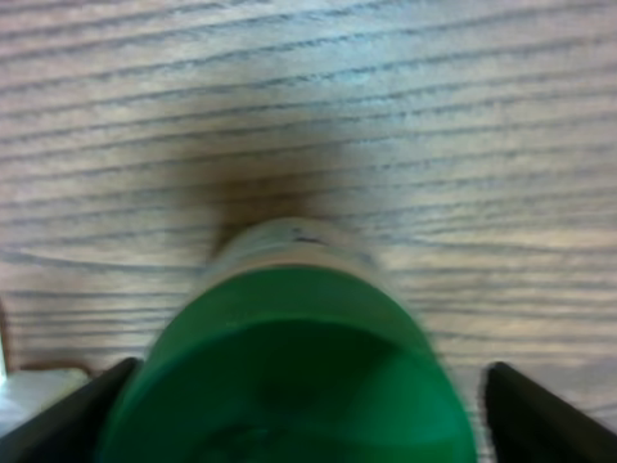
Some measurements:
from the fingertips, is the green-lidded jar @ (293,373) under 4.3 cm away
yes

